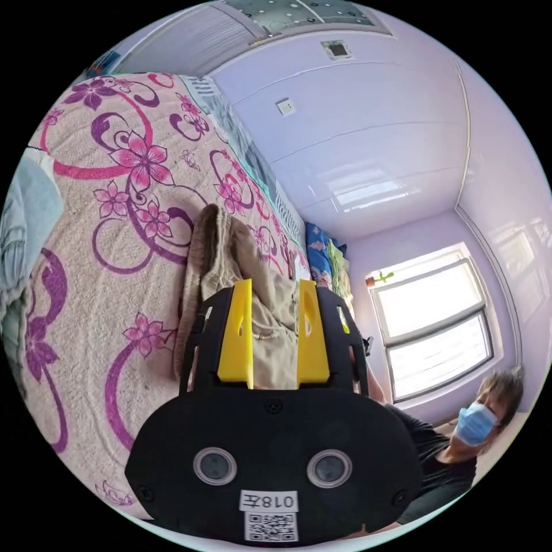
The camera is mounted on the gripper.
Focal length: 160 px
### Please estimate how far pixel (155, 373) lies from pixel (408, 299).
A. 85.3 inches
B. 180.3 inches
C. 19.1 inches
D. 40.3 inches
A.

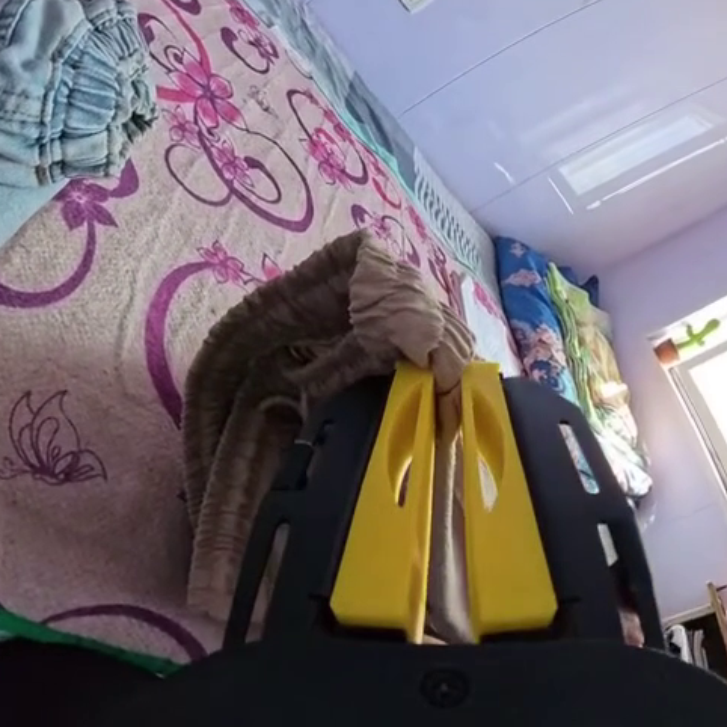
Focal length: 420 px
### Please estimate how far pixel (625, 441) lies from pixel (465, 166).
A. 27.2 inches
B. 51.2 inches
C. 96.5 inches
B.

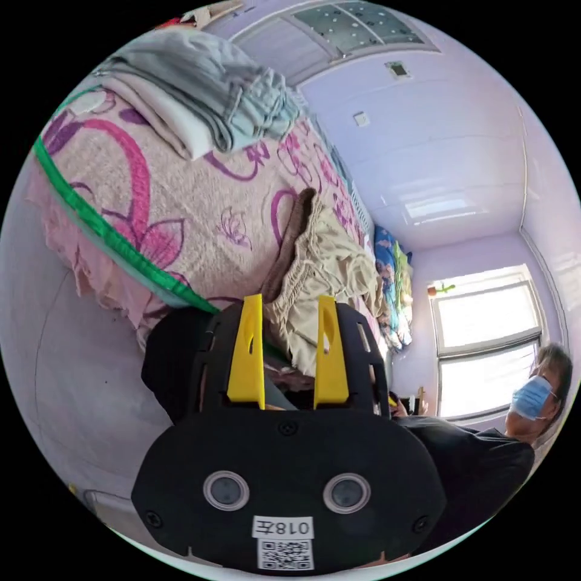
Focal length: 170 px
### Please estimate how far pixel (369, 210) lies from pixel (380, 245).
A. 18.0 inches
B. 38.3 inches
A.

